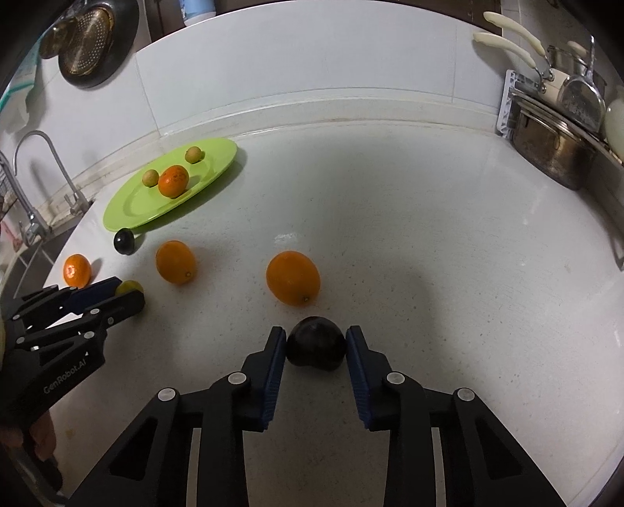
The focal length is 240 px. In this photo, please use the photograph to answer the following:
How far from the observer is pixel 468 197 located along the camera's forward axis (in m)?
0.21

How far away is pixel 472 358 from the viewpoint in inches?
4.58

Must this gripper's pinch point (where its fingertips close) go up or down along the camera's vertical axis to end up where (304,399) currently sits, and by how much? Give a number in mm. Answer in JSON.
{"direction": "down", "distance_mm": 34}

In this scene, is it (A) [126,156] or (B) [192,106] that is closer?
(B) [192,106]

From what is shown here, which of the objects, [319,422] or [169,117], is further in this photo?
[169,117]

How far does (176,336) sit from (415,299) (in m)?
0.17

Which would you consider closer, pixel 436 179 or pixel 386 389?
pixel 386 389

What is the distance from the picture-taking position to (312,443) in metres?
0.10

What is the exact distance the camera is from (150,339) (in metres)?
0.14

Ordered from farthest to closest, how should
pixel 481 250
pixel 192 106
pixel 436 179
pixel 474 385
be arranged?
pixel 192 106 → pixel 436 179 → pixel 481 250 → pixel 474 385

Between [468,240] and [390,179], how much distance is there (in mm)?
107

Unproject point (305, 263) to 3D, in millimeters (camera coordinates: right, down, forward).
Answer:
(-6, -3, 139)

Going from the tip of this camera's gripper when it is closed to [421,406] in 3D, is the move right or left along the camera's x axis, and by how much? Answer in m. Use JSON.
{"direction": "right", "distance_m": 0.032}

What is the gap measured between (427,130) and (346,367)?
40.7 cm

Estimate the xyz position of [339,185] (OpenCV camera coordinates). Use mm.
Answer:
(24, -84, 233)

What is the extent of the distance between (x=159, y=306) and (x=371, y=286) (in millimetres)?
160

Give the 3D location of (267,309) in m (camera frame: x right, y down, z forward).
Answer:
(-0.031, 0.027, 0.152)

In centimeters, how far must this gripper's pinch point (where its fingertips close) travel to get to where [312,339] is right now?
2.1

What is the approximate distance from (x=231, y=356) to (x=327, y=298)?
71 mm

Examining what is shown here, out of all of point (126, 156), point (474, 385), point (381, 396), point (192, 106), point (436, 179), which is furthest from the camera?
point (126, 156)

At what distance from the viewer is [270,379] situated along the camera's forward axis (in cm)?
8.1

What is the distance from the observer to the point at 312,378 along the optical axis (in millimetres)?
122

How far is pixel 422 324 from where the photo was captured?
135mm

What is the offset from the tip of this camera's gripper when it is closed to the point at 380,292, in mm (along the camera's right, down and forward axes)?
(42, -21, 23)

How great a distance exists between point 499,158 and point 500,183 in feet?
0.35

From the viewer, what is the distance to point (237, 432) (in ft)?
0.18

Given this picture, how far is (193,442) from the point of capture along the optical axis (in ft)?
0.32
